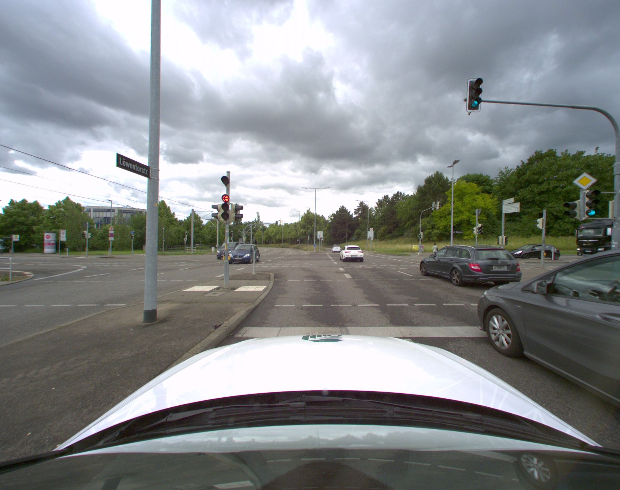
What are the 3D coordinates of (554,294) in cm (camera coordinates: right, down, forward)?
(242, 48, 232)

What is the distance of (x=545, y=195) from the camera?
4035 cm

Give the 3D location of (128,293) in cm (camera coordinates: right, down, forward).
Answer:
(-570, 151, 789)

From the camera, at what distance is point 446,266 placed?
30.1 feet

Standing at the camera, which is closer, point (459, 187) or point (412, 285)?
point (412, 285)

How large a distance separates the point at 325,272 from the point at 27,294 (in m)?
10.8

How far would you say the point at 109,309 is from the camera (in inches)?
214

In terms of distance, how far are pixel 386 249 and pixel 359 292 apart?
37.4 m

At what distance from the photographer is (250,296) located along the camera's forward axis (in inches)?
279

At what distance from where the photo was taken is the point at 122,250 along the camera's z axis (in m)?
47.2

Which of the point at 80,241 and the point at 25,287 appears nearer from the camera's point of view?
the point at 25,287

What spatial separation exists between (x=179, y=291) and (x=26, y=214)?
75.1 metres

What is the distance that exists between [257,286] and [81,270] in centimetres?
1463

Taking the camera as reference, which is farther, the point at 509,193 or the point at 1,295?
the point at 509,193

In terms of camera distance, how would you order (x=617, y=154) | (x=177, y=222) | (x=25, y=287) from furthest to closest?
1. (x=177, y=222)
2. (x=25, y=287)
3. (x=617, y=154)

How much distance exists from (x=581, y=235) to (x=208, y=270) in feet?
108

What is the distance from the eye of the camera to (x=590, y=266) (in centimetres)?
220

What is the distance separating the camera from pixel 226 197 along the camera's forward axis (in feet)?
26.1

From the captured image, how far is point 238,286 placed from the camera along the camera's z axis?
8.62 meters

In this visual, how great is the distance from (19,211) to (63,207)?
27.2 ft

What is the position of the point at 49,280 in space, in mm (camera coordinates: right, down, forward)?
(-11877, 1597, 11560)

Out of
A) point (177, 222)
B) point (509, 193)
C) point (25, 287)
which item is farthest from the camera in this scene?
point (177, 222)

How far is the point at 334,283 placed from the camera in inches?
361
